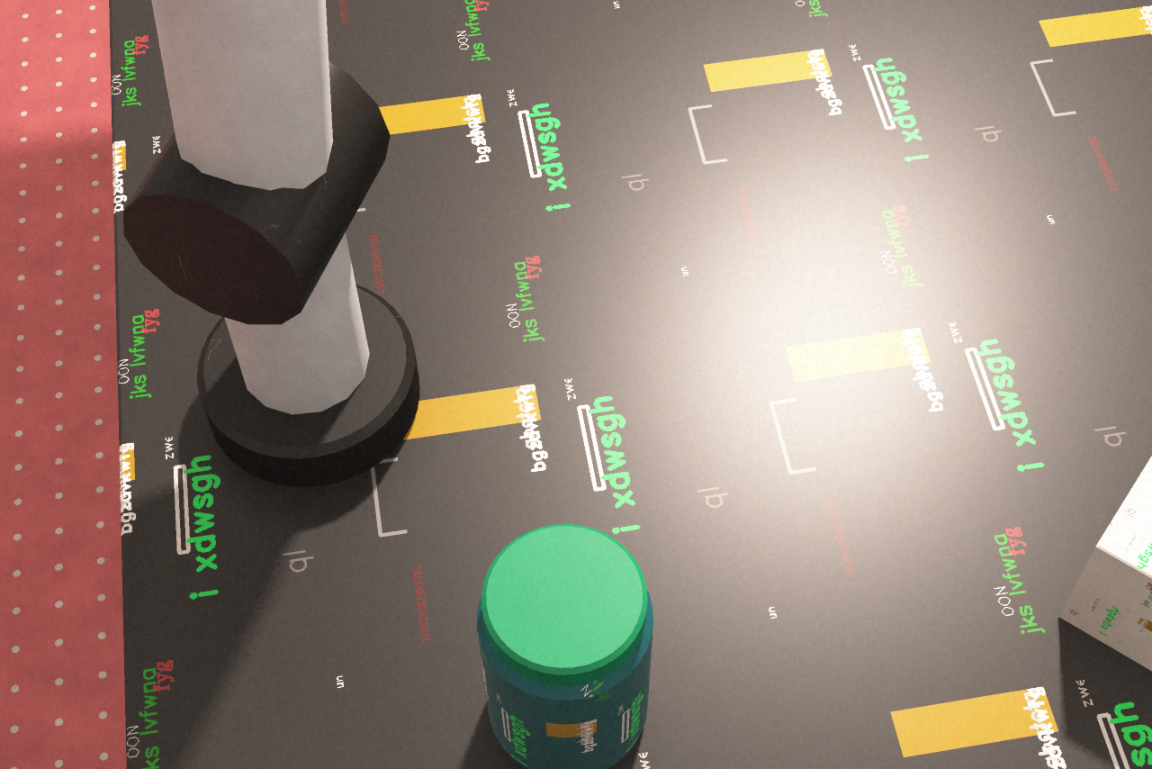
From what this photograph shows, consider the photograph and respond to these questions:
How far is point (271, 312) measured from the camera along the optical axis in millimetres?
700

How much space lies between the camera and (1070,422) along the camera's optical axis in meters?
0.83

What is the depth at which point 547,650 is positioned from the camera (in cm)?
64.7

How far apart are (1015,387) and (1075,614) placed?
131 millimetres

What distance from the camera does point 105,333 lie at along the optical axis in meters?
1.96

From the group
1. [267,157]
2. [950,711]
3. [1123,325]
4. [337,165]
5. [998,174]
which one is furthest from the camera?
[998,174]

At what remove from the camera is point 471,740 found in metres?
0.75

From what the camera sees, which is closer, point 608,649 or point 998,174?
point 608,649

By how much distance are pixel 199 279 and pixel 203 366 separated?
0.12m

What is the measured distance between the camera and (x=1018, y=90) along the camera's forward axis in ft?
3.14

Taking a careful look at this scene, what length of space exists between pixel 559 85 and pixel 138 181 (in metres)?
0.24

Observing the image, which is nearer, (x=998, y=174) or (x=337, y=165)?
(x=337, y=165)

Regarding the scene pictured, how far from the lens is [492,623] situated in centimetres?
65.3

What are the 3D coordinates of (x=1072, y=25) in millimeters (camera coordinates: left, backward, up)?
(-291, -984, 210)

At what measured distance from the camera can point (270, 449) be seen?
2.596 feet

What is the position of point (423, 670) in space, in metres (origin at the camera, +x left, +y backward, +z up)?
(0.069, -0.765, -0.130)

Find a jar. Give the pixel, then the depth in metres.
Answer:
(566, 648), 0.647 metres

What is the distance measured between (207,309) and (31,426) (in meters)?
1.26
